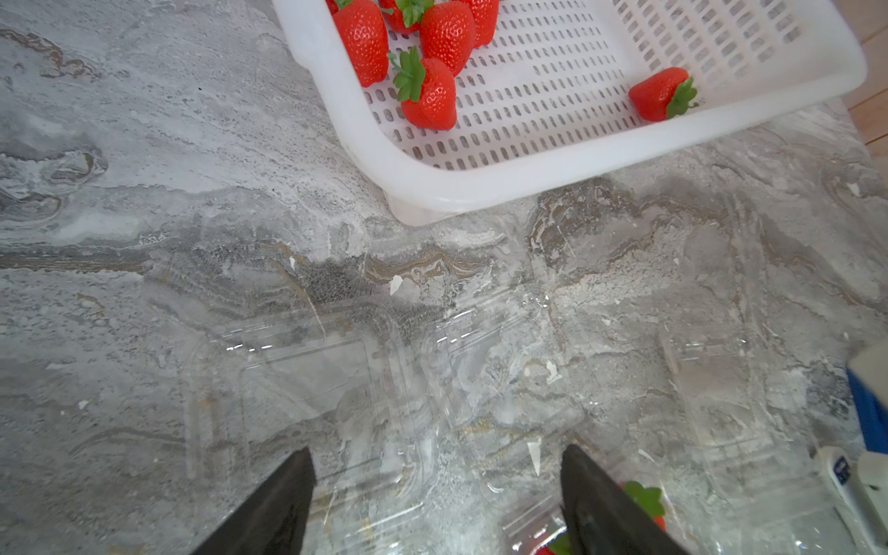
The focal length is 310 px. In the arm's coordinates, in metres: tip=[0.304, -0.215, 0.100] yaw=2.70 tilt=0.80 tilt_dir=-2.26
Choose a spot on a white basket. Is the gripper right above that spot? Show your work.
White basket: pixel (550, 126)
Going straight down, the gripper lands at: (398, 427)
Error right in the image ≈ 0.113 m
Error up in the image ≈ 0.207 m
Image right, in the arm's axes = (cos(yaw), sin(yaw)) = (cos(2.70), sin(2.70)) = (-0.904, 0.427)
Image up, in the arm's axes = (-sin(yaw), cos(yaw)) = (-0.427, -0.904)
Move = error right * image right + error up * image up = 0.113 * (-0.904, 0.427) + 0.207 * (-0.427, -0.904) = (-0.191, -0.139) m
New position = tip + move = (0.304, -0.215) + (-0.191, -0.139) = (0.113, -0.354) m
Distance to move = sqrt((-0.191)^2 + (-0.139)^2) = 0.236 m
Lined up (within 0.02 m)? 0.236 >= 0.02, so no
